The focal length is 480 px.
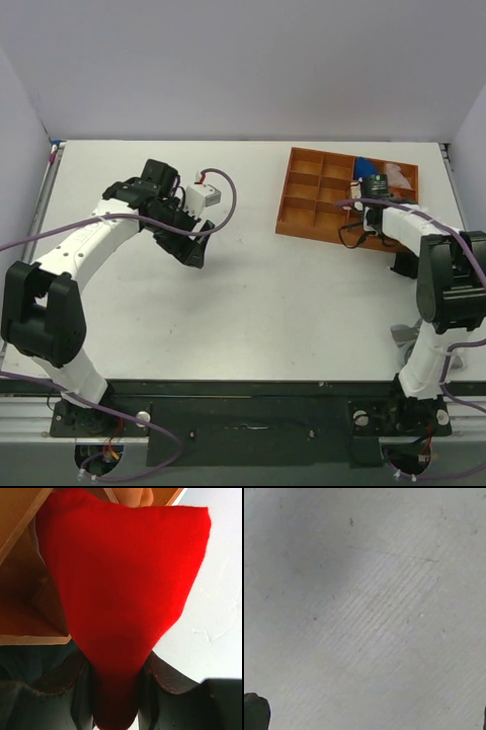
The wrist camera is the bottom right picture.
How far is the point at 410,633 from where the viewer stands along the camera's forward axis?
0.26 meters

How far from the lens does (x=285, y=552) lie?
0.24 metres

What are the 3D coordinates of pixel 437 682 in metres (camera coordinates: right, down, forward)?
(0.043, 0.043, 0.274)

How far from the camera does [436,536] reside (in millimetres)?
251

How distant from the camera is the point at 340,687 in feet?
0.87

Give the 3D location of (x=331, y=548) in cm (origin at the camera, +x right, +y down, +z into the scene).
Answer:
(-1.6, -3.0, 24.4)

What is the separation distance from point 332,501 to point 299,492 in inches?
0.63

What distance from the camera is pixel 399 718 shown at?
27.6 cm

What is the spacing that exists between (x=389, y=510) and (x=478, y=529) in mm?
49

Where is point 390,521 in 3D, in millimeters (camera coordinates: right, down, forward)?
(13, -43, 245)

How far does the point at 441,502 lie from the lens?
0.808 feet

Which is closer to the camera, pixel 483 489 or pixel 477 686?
pixel 483 489

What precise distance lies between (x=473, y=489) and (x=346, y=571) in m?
0.08

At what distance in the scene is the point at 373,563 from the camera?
249 millimetres

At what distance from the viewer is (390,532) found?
0.25 metres

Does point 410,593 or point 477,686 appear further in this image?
point 477,686

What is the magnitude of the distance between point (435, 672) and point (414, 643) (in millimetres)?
23

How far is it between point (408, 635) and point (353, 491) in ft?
0.26

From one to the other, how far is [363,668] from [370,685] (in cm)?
1.1

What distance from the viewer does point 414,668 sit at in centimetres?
26.9
